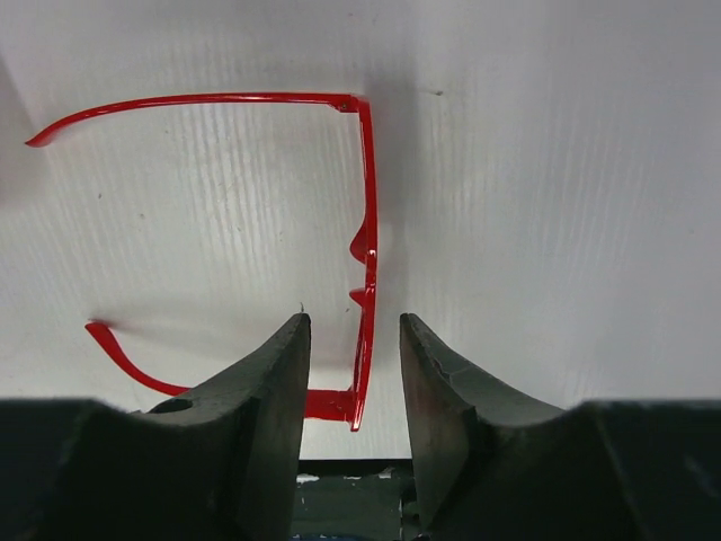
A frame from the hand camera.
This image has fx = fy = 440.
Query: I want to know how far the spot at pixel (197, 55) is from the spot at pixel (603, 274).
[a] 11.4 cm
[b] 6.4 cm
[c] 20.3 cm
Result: [c]
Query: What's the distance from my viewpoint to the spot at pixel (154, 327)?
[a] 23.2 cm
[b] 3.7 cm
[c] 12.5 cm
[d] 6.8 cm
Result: [a]
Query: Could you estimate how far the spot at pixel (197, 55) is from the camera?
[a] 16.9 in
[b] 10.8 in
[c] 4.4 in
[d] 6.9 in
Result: [d]
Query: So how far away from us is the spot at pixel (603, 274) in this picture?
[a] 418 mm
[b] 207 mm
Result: [b]
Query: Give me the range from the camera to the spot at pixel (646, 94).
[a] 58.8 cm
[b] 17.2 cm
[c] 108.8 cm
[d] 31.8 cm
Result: [b]
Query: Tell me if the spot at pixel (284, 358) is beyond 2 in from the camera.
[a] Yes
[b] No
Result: [a]
